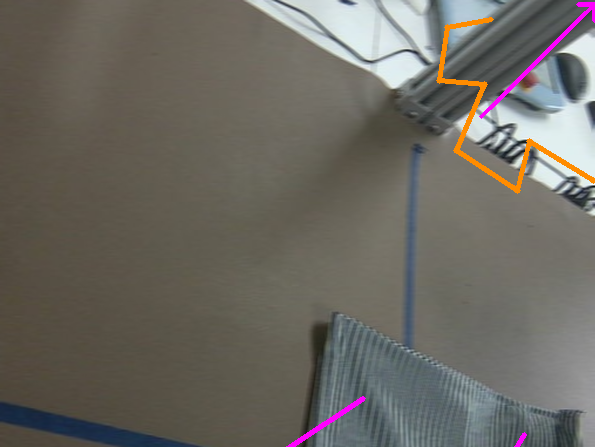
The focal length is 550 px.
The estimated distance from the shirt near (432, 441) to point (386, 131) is 0.30 m.
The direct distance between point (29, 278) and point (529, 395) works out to 0.46 m.
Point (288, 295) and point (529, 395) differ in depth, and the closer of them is point (288, 295).
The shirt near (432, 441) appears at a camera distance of 0.44 m.
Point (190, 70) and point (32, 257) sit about 0.21 m from each other.
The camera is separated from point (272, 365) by 0.39 m.
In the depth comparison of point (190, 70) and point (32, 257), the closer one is point (32, 257).
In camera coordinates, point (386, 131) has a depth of 0.57 m.
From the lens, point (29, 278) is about 0.33 m away.
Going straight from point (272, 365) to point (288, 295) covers 0.06 m.
